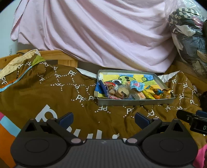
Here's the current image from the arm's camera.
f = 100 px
The brown blanket seen at [51, 90] — depth?
A. 8 centimeters
B. 15 centimeters
C. 4 centimeters
D. 28 centimeters
D. 28 centimeters
The pink sheet seen at [97, 32] — depth?
A. 203 centimeters
B. 42 centimeters
C. 120 centimeters
D. 71 centimeters
B. 42 centimeters
The light blue packet seen at [137, 86] — depth?
A. 19 centimeters
B. 4 centimeters
C. 9 centimeters
D. 38 centimeters
D. 38 centimeters
The surface at [159, 25] — depth?
A. 235 centimeters
B. 50 centimeters
C. 108 centimeters
B. 50 centimeters
